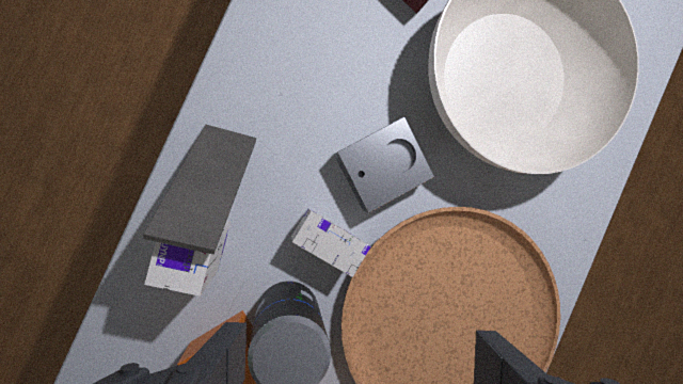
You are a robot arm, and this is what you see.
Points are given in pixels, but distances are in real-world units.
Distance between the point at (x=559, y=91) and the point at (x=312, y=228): 33.0 cm
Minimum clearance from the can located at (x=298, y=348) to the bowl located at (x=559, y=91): 21.3 cm
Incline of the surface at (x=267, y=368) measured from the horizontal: 0°
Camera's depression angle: 82°
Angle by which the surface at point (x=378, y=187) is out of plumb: 90°
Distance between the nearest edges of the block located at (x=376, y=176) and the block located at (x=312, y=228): 2.9 cm
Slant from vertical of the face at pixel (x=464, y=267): 90°
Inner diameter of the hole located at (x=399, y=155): 3.5 cm
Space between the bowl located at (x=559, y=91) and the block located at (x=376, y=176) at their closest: 3.2 cm
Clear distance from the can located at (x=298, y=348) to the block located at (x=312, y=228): 3.7 cm
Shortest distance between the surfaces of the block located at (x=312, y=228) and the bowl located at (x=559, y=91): 13.7 cm
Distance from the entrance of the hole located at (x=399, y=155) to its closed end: 0.9 cm
